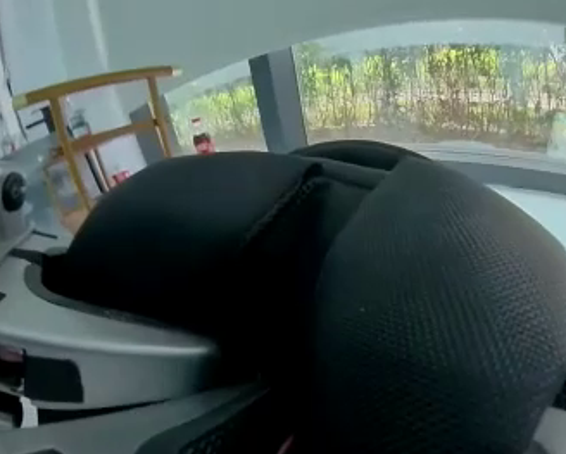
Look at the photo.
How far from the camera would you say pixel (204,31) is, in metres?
About 0.720 metres from the camera.

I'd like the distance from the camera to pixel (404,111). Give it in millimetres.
Roughly 676 millimetres from the viewpoint.

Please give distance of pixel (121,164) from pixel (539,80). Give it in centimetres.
Close to 188.5 centimetres.

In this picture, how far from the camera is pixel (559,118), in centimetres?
I'd estimate 41.2 centimetres.

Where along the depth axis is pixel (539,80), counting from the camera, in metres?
Approximately 0.408 metres.

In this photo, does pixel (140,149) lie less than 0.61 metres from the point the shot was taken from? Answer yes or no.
no

